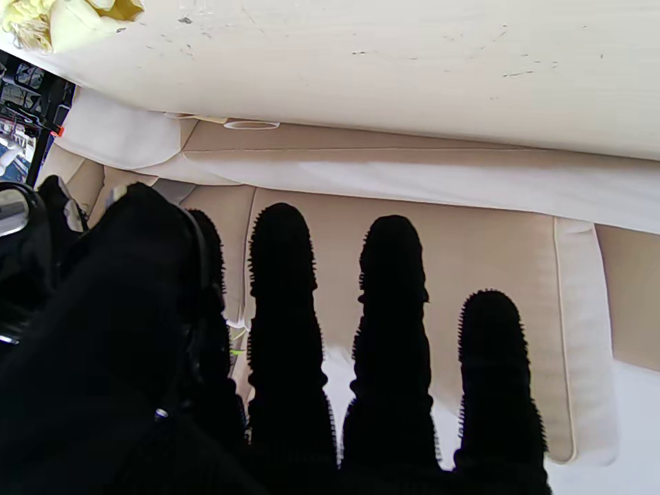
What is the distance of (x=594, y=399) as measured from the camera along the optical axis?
326 mm

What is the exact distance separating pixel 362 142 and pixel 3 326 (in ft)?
1.460

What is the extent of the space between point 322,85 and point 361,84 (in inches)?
2.03

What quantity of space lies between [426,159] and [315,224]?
0.542 ft

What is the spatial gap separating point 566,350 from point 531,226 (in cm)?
12.2

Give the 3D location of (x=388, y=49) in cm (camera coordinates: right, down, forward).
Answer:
(4.8, -16.2, 31.3)

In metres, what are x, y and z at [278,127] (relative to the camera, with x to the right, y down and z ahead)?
(-0.083, -0.191, 0.598)

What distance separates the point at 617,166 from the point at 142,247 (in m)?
0.440

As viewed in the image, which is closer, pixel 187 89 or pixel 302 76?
pixel 302 76

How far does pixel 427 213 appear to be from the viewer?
0.444 meters

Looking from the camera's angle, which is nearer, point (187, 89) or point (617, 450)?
point (617, 450)

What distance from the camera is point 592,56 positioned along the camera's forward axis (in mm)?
251

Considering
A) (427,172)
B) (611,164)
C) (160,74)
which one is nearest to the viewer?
(611,164)

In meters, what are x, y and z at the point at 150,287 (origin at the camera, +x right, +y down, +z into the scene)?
(-0.031, 0.007, 0.064)

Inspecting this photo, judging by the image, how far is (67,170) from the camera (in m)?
0.759

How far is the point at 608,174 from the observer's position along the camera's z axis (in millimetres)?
372

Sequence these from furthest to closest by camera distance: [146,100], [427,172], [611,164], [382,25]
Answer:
[146,100] > [427,172] > [611,164] > [382,25]

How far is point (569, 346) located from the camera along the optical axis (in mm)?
344

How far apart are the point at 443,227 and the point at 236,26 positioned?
0.293 metres

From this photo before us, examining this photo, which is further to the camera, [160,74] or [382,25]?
[160,74]

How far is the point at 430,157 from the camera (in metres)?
0.455

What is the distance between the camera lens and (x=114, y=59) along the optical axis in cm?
55.6

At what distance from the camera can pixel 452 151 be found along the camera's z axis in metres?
0.444
